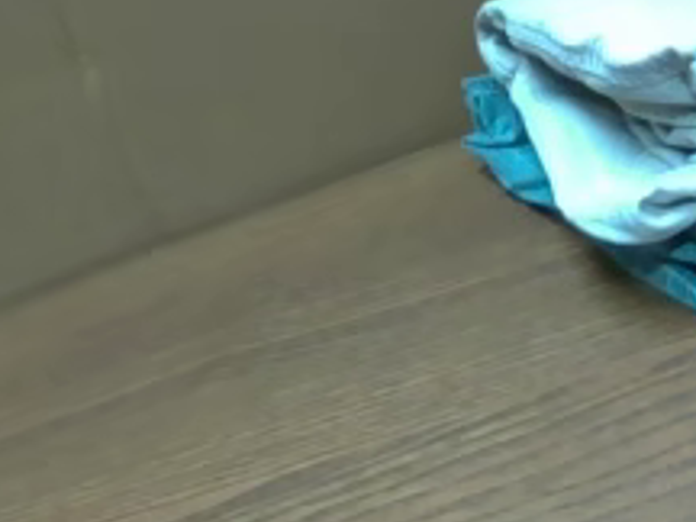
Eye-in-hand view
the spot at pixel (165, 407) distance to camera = 48.2 centimeters
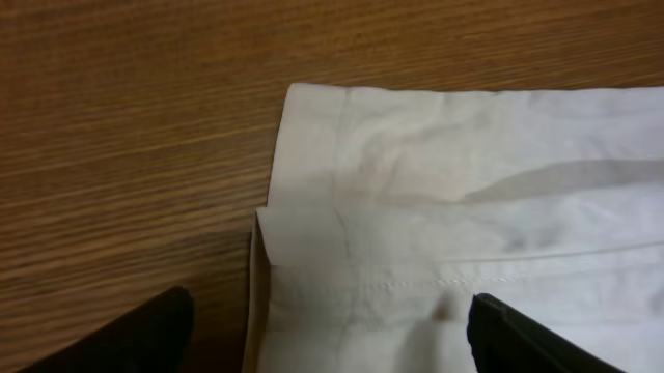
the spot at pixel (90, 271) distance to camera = 12.7 centimeters
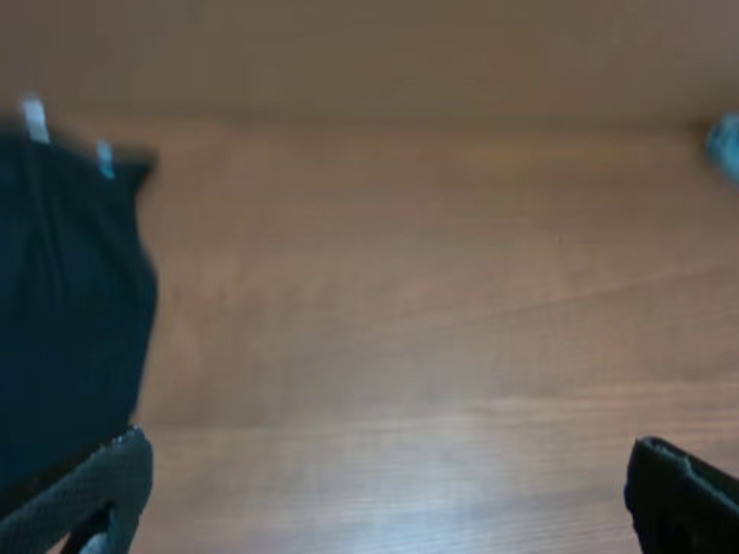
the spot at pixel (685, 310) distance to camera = 45.3 centimeters
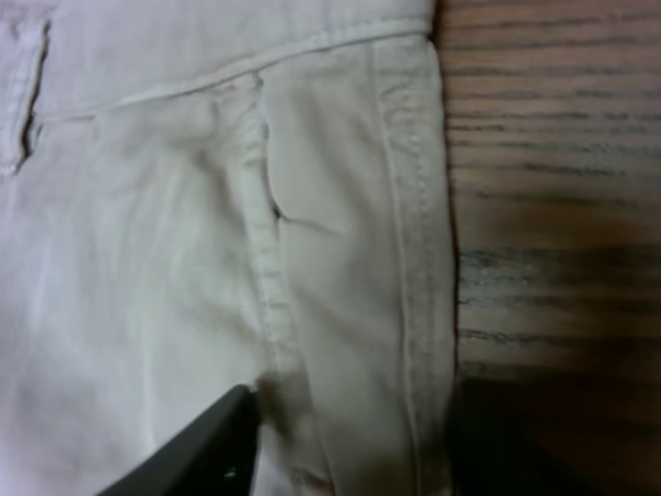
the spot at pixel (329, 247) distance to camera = 10.2 centimeters
